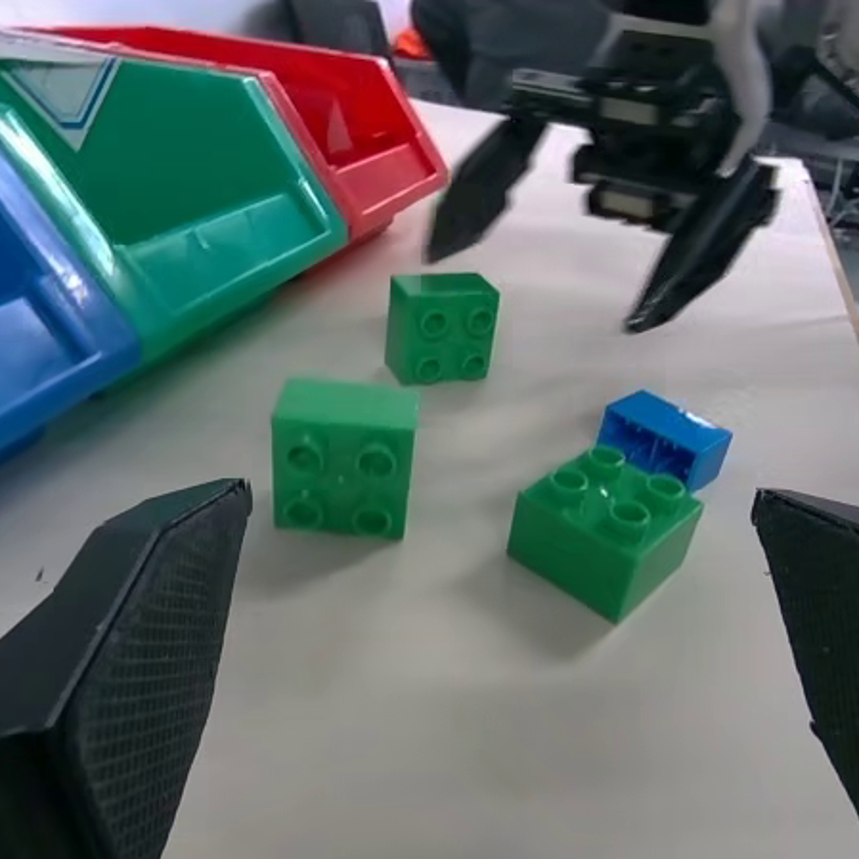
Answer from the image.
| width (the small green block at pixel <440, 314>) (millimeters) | 35 |
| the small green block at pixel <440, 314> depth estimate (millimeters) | 242 |
